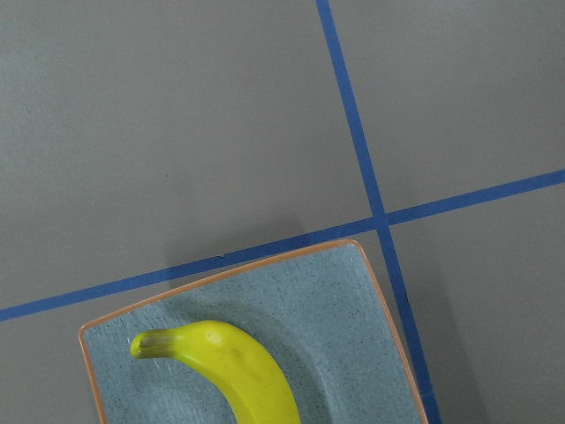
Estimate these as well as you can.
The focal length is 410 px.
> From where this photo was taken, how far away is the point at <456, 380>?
Depth: 31.9 centimetres.
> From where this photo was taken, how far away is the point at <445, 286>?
Depth: 32.5 centimetres.
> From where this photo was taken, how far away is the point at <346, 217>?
Depth: 33.8 centimetres.
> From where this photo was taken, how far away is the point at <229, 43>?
Depth: 36.0 centimetres.
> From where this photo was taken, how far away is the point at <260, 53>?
Depth: 35.6 centimetres.
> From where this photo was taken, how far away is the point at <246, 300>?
Depth: 29.4 centimetres.
